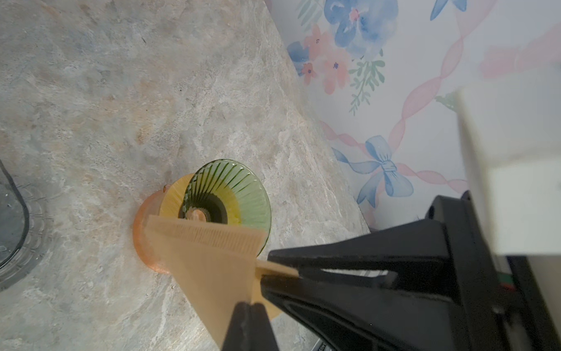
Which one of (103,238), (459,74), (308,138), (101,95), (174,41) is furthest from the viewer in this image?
(308,138)

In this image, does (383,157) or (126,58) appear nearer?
(126,58)

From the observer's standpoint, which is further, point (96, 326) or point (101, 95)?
point (101, 95)

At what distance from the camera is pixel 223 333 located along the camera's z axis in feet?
0.428

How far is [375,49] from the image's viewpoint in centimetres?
55.8

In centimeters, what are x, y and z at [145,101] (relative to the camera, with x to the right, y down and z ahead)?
(-19.8, -10.1, 38.0)

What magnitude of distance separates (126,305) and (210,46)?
15.44 inches

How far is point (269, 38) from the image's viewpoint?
0.576 m

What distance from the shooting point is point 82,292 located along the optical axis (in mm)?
298

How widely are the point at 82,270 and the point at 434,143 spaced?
607 mm

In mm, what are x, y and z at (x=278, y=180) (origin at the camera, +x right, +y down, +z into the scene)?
(-8, 8, 522)

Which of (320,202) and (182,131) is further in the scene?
(320,202)

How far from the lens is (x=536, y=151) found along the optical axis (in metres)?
0.055

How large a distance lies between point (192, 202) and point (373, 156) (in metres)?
0.476

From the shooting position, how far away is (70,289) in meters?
0.290

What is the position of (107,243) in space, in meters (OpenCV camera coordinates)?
(-0.210, 0.076, 0.321)

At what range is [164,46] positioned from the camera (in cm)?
41.4

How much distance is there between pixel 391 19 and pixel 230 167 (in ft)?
1.439

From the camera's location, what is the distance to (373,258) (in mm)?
134

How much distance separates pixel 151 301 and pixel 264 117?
0.337 metres

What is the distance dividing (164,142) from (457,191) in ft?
1.809

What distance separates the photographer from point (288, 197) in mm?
530

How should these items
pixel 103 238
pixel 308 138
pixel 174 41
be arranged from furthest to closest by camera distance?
pixel 308 138 → pixel 174 41 → pixel 103 238
